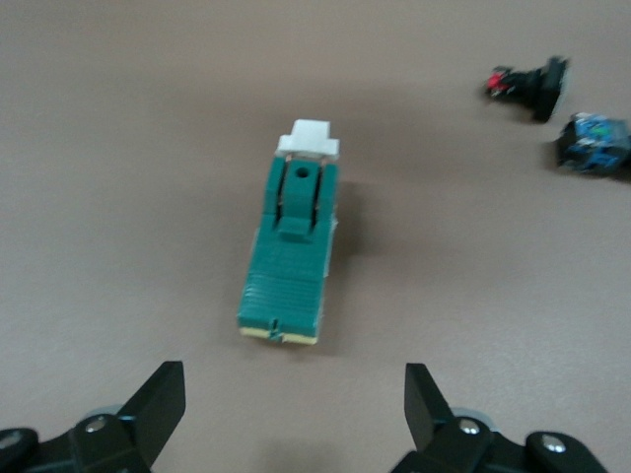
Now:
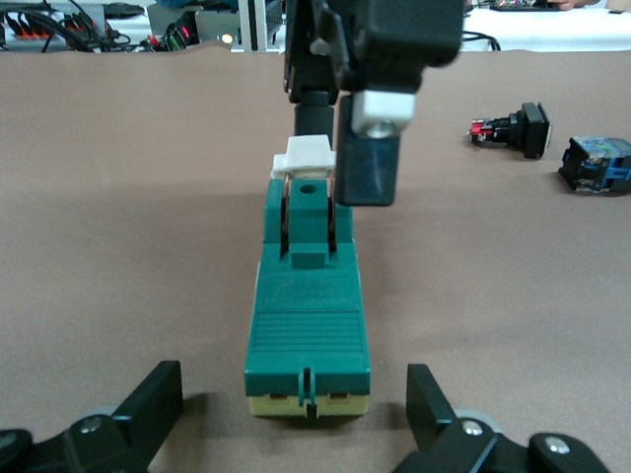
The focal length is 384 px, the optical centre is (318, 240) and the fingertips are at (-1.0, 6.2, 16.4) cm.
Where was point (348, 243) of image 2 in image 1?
[326, 222]
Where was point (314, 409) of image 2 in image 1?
[280, 338]
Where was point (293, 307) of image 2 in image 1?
[275, 273]
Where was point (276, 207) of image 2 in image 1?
[274, 186]
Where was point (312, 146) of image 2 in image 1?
[313, 131]
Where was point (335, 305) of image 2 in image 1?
[304, 275]
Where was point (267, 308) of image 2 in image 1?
[257, 272]
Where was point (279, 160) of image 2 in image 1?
[284, 141]
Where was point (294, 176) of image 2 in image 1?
[295, 155]
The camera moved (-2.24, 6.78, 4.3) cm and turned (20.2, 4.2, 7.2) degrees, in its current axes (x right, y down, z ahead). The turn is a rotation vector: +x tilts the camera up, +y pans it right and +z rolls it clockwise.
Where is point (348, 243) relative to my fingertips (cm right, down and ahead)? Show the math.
In image 1: (326, 222)
Lens distortion: small
With the camera's turn undone = (326, 222) rotated by (-20.2, -4.2, -7.2) degrees = (304, 362)
Parallax in y = 362 - 243 = 119 px
Pixels from centre = 362 - 240 = 122 px
Depth = (focal length * move down - pixels from centre * move ahead) / parallax = (384 * 6.78 - 122 * 4.3) / 119 = (2603.52 - 524.6) / 119 = 2078.92 / 119 = 17.5 cm
Right of the camera = (x - centre x) * depth / focal length = (348 - 318) * 17.5 / 384 = 1.4 cm
Down from the camera = (y - centre y) * depth / focal length = (243 - 240) * 17.5 / 384 = 0.1 cm
From the fingertips = (right, down, depth) - fingertips = (1.4, 0.1, 17.5) - (-1.0, 6.2, 16.4) = (2.4, -6.1, 1.1) cm
Between the fingers? no
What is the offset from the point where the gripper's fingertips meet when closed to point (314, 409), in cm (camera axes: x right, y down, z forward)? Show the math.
In image 1: (280, 338)
Lens distortion: small
With the camera's turn undone = (280, 338) rotated by (-20.2, -4.2, -7.2) degrees = (266, 513)
Parallax in y = 513 - 409 = 104 px
Pixels from centre = 513 - 240 = 273 px
Depth = (focal length * move down - pixels from centre * move ahead) / parallax = (384 * 6.78 - 273 * 4.3) / 104 = (2603.52 - 1173.9) / 104 = 1429.62 / 104 = 13.7 cm
Right of the camera = (x - centre x) * depth / focal length = (314 - 318) * 13.7 / 384 = -0.1 cm
Down from the camera = (y - centre y) * depth / focal length = (409 - 240) * 13.7 / 384 = 6.0 cm
From the fingertips = (right, down, depth) - fingertips = (-0.1, 6.0, 13.7) - (-1.0, 6.2, 16.4) = (0.9, -0.2, -2.7) cm
Between the fingers? maybe
